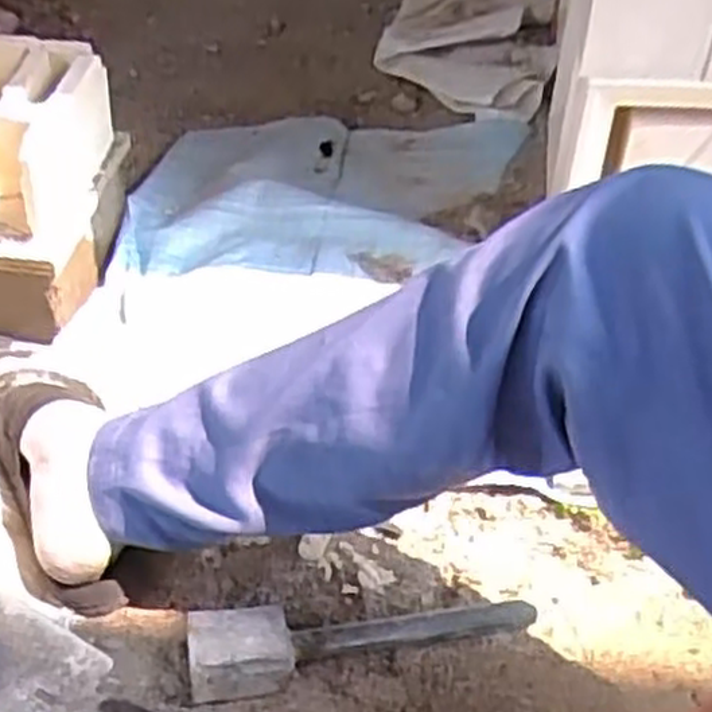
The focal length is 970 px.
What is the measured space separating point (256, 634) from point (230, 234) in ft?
1.71

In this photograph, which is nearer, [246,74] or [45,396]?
[45,396]

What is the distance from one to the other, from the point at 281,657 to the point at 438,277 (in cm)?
28.8

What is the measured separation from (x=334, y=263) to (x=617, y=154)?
29.1 centimetres

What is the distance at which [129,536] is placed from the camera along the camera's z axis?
0.71 meters

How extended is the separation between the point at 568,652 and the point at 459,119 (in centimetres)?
75.0

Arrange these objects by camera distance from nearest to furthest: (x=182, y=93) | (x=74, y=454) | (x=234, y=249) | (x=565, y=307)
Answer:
(x=565, y=307) → (x=74, y=454) → (x=234, y=249) → (x=182, y=93)

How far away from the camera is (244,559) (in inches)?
30.81

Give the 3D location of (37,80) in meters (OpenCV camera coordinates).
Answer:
(-0.303, -0.259, 0.930)

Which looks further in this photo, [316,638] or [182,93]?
[182,93]

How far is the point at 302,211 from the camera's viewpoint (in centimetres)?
109.7

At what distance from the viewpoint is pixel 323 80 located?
1333 millimetres

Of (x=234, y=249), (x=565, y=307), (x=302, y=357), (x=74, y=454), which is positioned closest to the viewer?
(x=565, y=307)

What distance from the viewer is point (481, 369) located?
1.894 feet

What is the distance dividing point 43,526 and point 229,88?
2.604 feet

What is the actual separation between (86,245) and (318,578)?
0.44m

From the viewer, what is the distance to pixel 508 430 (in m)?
0.59

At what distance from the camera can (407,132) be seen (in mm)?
1257

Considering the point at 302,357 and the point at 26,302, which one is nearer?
the point at 302,357

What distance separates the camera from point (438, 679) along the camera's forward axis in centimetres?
70.5

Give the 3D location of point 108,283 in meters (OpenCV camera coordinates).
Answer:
(-0.265, -0.077, 1.033)

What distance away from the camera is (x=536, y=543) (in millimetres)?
810

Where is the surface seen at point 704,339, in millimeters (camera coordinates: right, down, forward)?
(172, -6, 514)
